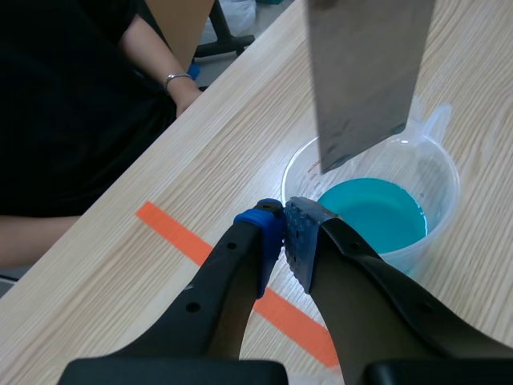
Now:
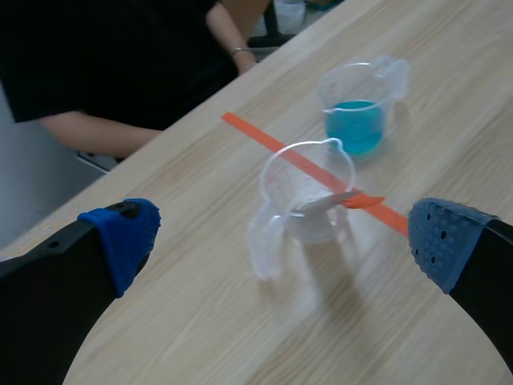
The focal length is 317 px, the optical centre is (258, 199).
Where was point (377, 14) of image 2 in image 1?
hidden
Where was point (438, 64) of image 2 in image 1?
[475, 79]
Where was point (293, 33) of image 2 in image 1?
[250, 34]
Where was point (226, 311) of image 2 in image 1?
out of view
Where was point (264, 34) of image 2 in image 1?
[214, 39]
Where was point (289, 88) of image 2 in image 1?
[240, 148]
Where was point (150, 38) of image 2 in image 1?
[25, 89]
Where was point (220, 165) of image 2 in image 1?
[138, 320]
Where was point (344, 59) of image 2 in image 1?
hidden
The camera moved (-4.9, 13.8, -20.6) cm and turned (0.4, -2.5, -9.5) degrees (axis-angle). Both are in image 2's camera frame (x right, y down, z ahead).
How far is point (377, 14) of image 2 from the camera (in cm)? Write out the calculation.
Match in image 1: hidden, so can't triangulate
Depth by eye ~ 61.7 cm
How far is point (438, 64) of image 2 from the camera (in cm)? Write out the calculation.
Match in image 1: (475, 79)
Lens distortion: small
Without the rotation = (475, 79) rotated by (-0.4, 2.5, 9.5) degrees = (513, 117)
Disparity in x = 513 - 438 = 75 px
Pixels from centre = 513 - 258 = 255 px
Depth = (focal length * move right - pixels from centre * move ahead) / disparity = (317 * (-4.9) - 255 * (-20.6)) / 75 = (-1553.3 - (-5253)) / 75 = 3699.7 / 75 = 49.3 cm
